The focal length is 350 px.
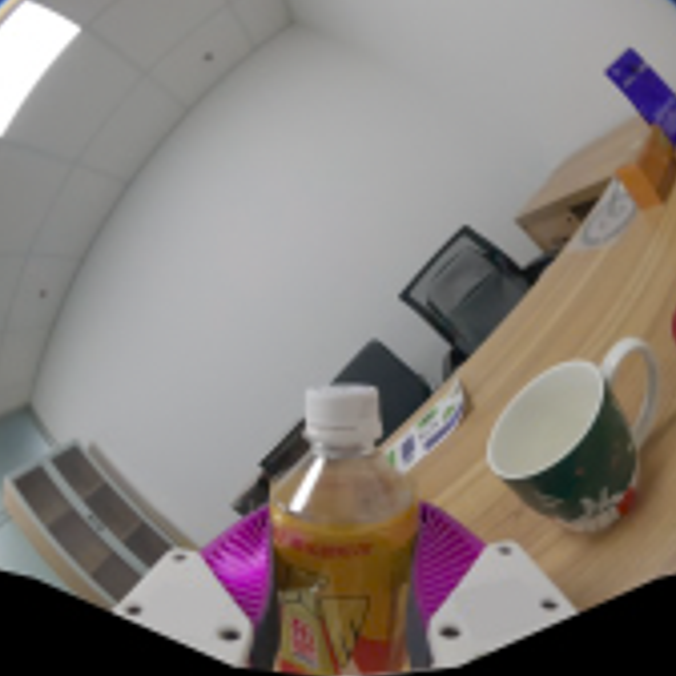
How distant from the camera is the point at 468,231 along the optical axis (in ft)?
4.364

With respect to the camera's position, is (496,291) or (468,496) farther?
(496,291)

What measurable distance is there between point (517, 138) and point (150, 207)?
78.43 inches

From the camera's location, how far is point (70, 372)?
73.87 inches

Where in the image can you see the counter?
(661,335)

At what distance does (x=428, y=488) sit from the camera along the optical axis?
0.393 m

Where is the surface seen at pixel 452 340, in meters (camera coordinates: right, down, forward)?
(0.433, 0.004, 1.285)

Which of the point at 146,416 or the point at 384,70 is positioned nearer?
the point at 384,70

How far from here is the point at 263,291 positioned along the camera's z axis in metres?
1.702

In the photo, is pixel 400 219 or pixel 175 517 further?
pixel 175 517

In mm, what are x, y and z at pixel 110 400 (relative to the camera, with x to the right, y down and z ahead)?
(-1444, 369, 1858)

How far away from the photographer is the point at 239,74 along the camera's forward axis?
62.00 inches

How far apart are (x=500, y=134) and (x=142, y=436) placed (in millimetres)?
2659

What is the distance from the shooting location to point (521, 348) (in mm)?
475

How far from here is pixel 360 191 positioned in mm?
1611

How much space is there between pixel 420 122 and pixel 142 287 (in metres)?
1.743

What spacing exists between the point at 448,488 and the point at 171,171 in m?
2.040

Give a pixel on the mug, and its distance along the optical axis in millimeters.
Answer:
(569, 436), 183 millimeters

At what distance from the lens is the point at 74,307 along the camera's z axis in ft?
5.972
